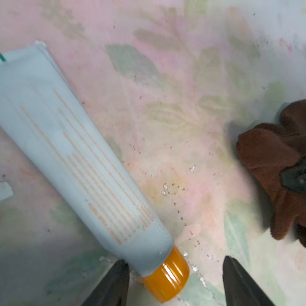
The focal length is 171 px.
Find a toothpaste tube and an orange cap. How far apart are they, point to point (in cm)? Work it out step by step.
Toothpaste tube: at (64, 159), depth ≈ 9.8 cm
Orange cap: at (166, 275), depth ≈ 10.2 cm
Offset in the image plane ≈ 8.7 cm
Depth offset = 10.2 - 9.8 = 0.4 cm
Distance = √(offset in the image plane² + depth offset²) = √(8.7² + 0.4²) = 8.7 cm
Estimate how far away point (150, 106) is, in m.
0.14
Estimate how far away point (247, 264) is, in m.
0.15
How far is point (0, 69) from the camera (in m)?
0.10
